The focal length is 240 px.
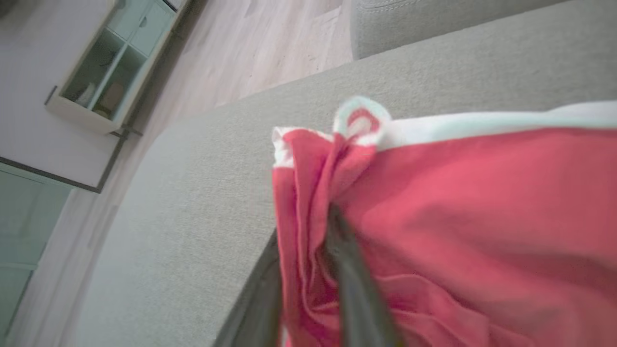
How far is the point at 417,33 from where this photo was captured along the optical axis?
0.296m

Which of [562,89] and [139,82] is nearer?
[562,89]

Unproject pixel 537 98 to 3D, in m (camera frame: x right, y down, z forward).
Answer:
(0.122, -0.051, 0.121)

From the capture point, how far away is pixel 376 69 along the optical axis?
202 millimetres

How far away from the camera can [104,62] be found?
1600 mm

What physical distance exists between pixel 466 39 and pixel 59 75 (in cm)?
235.2

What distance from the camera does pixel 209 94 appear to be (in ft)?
4.260

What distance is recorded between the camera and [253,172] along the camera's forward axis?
22.8 cm

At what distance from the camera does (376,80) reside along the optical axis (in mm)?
194

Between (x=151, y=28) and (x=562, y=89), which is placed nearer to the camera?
(x=562, y=89)

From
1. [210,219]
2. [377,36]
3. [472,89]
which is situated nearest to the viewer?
[472,89]

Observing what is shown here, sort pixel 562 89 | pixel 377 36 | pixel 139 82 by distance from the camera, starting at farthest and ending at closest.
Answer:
pixel 139 82 → pixel 377 36 → pixel 562 89

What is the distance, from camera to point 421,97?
16.2 centimetres

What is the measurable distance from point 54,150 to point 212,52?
1282mm

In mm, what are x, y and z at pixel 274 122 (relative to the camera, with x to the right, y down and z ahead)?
(-35, -73, 245)

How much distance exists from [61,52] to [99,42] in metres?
0.256

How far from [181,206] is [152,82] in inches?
89.30

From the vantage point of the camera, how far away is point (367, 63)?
213 millimetres

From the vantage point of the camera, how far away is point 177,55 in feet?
6.351

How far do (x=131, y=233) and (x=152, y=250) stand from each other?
9.7 centimetres

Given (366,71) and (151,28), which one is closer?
(366,71)

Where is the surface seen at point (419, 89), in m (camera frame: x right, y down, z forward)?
(0.078, -0.073, 0.165)

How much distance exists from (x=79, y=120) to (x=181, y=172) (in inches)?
76.63
